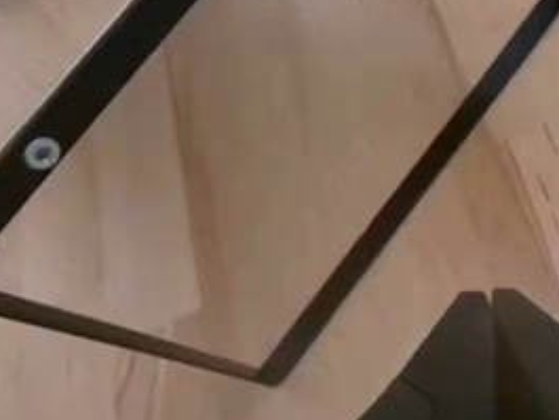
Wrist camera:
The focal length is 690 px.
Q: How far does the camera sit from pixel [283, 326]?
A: Pixel [283, 326] has a depth from the camera of 27.4 centimeters.
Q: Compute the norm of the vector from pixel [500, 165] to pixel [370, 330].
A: Pixel [500, 165] and pixel [370, 330] sit about 8.1 centimeters from each other.
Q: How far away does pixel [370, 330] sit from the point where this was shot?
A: Pixel [370, 330] is at a depth of 25.5 centimeters.
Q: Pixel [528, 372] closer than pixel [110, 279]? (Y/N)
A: Y
